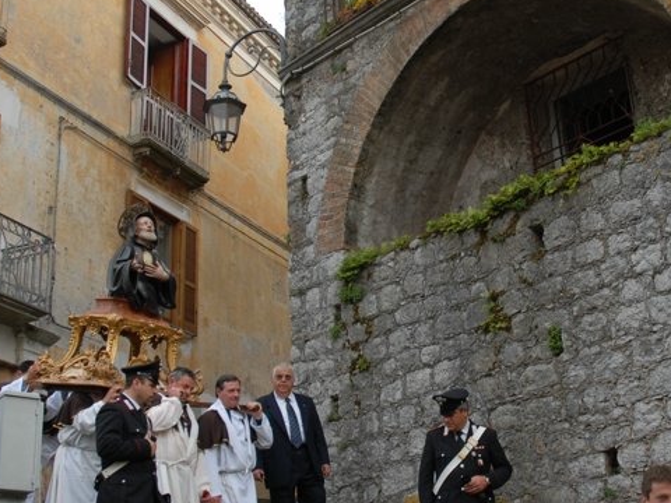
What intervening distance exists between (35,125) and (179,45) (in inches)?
155

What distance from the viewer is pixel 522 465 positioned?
8.13 meters

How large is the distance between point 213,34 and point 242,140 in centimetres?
183

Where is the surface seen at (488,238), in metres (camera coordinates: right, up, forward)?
(1.30, 0.11, 8.99)

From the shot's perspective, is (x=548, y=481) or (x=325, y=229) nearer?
(x=548, y=481)

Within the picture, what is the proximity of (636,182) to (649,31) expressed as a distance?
2206 millimetres

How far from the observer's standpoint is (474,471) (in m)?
6.76

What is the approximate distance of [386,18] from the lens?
34.9ft

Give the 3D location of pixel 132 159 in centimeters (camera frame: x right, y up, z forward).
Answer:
(-289, 131, 1565)

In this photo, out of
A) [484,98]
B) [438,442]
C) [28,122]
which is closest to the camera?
[438,442]

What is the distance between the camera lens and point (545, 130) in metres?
10.3

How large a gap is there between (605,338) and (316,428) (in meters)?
2.33

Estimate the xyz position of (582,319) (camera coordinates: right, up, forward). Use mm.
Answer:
(1897, -521, 8056)

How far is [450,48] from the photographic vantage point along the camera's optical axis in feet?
33.4

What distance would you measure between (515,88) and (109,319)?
14.9 feet

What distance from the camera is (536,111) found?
34.2 ft

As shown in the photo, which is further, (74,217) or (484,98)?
(74,217)

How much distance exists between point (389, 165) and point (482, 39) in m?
1.54

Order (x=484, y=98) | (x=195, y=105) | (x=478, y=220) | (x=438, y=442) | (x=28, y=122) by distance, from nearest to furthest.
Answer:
(x=438, y=442)
(x=478, y=220)
(x=484, y=98)
(x=28, y=122)
(x=195, y=105)

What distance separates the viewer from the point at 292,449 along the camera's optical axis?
26.6 ft

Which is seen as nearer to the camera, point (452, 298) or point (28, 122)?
point (452, 298)

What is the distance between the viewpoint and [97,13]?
1570 centimetres

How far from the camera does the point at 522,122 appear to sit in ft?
34.6
